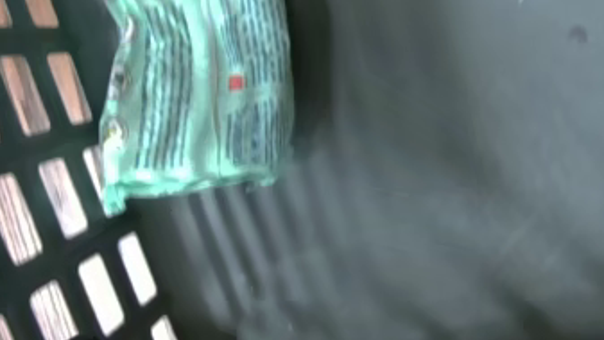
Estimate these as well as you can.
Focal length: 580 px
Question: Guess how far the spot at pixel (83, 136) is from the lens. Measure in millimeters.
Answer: Roughly 216 millimeters.

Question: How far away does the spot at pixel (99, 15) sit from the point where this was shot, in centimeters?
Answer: Roughly 21.8 centimeters.

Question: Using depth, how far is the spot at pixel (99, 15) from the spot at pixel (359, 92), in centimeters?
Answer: Roughly 9.9 centimeters.

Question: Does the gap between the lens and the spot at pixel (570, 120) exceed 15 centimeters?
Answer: Yes.

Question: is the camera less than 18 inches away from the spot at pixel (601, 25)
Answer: Yes.

